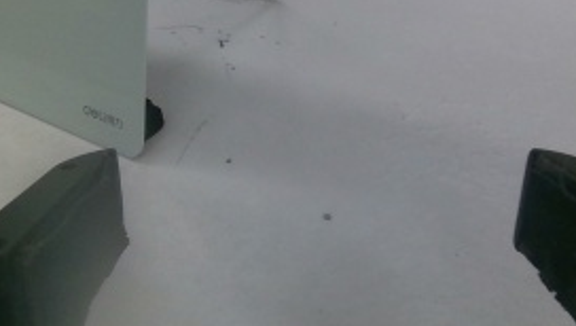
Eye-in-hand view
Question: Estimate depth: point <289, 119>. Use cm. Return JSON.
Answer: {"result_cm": 19.9}

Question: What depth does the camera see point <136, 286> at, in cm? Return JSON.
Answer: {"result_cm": 14.6}

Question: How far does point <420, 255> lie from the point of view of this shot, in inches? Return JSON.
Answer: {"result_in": 5.9}

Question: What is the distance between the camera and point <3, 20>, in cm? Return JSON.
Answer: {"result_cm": 19.2}

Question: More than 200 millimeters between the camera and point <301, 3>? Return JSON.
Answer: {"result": true}

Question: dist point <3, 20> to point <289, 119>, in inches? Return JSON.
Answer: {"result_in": 5.2}

